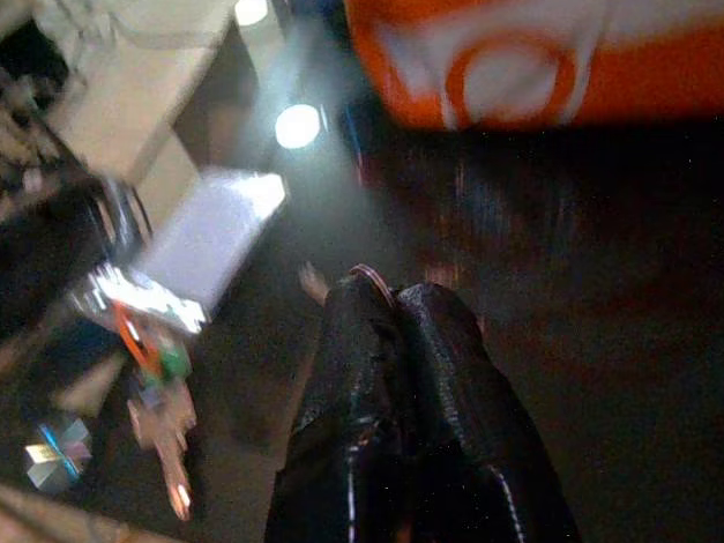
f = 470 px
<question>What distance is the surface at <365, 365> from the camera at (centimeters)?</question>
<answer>6.3</answer>
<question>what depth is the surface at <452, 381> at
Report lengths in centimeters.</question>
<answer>6.4</answer>
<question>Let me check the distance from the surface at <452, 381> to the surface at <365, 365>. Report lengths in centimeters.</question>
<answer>1.2</answer>
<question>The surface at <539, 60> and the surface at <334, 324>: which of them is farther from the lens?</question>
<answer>surface at <539, 60></answer>
